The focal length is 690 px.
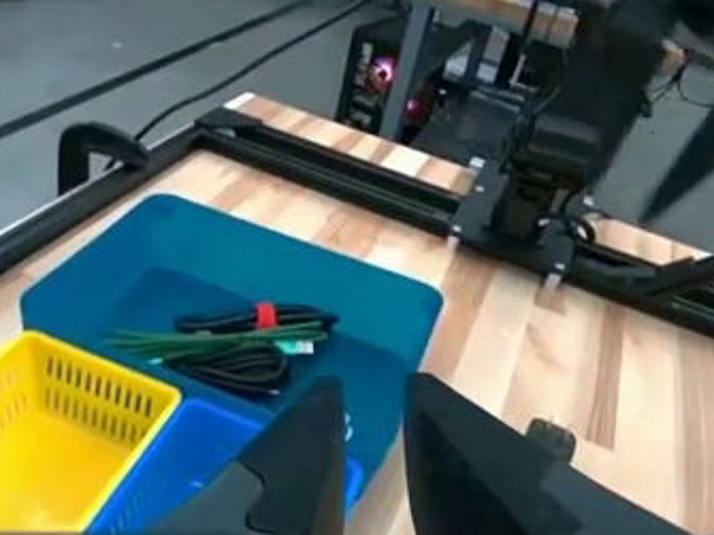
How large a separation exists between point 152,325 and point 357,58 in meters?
2.522

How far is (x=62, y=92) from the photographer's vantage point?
285.3 cm

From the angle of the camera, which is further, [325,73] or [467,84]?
[325,73]

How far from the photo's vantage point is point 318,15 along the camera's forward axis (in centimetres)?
457.0

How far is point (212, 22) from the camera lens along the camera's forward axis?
403.1 centimetres

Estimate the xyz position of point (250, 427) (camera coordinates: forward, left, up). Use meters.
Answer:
(0.395, 0.062, -0.093)

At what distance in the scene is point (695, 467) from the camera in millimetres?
537

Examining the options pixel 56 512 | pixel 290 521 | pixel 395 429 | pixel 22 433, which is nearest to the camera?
pixel 290 521

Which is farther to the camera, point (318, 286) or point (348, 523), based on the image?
point (318, 286)

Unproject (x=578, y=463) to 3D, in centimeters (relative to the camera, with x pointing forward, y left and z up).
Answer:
(51.3, -16.3, -14.5)

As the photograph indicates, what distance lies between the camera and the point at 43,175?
7.562ft

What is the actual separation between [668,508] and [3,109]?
2.791 m

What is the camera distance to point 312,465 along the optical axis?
0.243 feet

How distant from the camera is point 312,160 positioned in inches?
31.82

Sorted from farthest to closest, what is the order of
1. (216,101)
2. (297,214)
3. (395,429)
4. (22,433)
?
(216,101), (297,214), (395,429), (22,433)

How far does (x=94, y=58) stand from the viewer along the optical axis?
322.9 centimetres

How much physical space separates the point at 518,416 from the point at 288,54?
356.0cm

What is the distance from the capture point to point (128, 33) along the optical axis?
3.621m

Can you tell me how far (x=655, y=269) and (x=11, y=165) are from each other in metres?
2.209

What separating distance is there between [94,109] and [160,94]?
35.1cm

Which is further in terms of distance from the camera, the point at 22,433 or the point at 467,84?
the point at 467,84

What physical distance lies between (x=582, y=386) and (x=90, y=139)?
1.724ft

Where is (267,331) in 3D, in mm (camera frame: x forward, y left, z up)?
(502, 66, -47)
